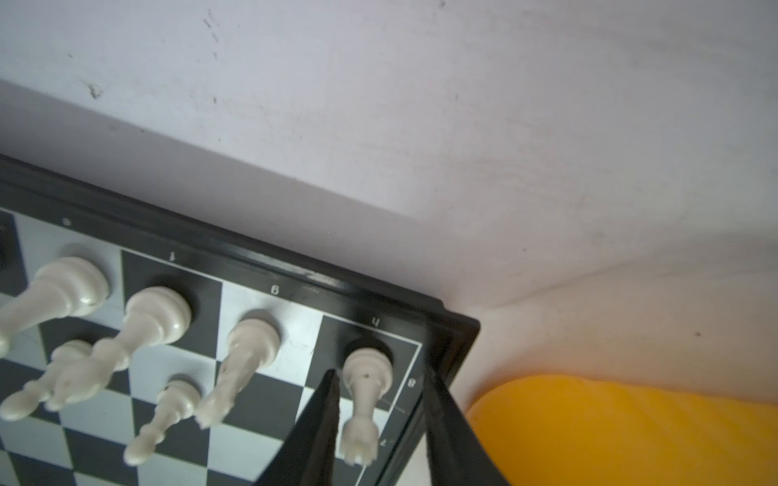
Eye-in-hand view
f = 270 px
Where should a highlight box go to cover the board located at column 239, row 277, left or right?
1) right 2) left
2)
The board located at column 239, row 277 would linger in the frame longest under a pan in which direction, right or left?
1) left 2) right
1)
